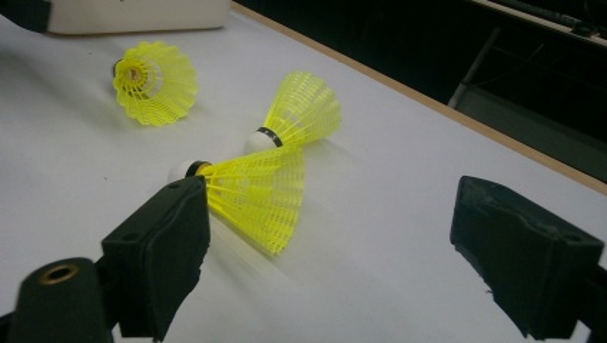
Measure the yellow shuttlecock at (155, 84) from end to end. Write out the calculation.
Real size ≈ 6.6 cm
Opposite edges: (155, 42), (155, 125)
Apparent size = 125 − 42 = 83 px
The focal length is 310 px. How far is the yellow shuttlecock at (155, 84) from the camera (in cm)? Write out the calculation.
Distance = focal length × real size ÷ apparent size = 310 × 6.6 ÷ 83 = 24.7 cm
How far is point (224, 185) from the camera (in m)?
0.17
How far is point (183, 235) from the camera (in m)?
0.08
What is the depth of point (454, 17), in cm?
140.0
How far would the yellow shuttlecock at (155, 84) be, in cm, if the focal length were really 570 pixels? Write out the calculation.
Distance = focal length × real size ÷ apparent size = 570 × 6.6 ÷ 83 = 45.3 cm
